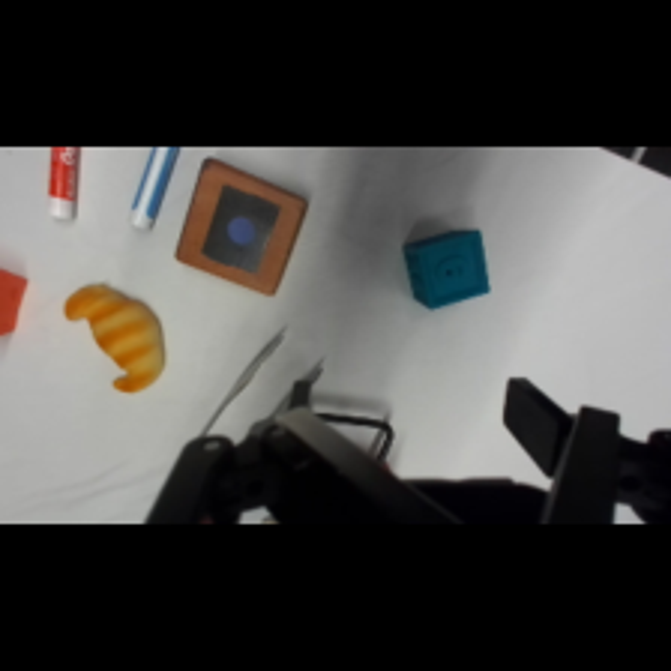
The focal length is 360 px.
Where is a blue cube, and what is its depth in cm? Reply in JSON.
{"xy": [447, 268], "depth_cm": 31.6}
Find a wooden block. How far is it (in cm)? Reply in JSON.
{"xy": [244, 229], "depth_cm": 30.7}
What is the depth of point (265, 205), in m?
0.303
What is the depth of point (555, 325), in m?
0.393
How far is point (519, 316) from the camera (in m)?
0.387
